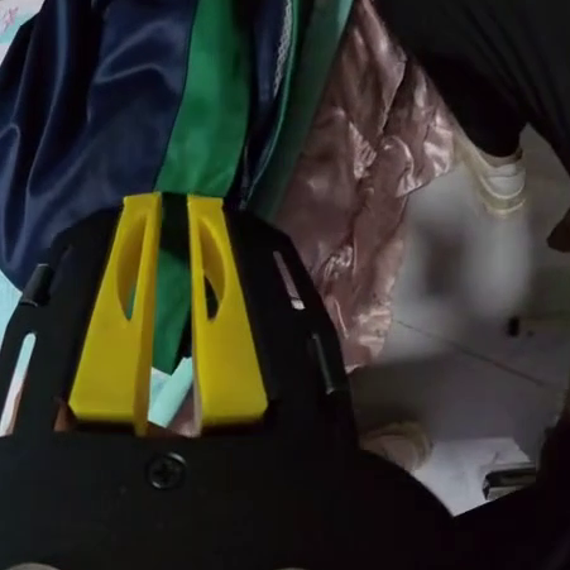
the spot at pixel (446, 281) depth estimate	42.8 inches
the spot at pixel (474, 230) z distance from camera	42.0 inches
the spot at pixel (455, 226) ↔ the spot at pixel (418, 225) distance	4.6 inches
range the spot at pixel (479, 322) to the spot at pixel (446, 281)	6.4 inches
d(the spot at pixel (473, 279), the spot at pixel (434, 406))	15.1 inches
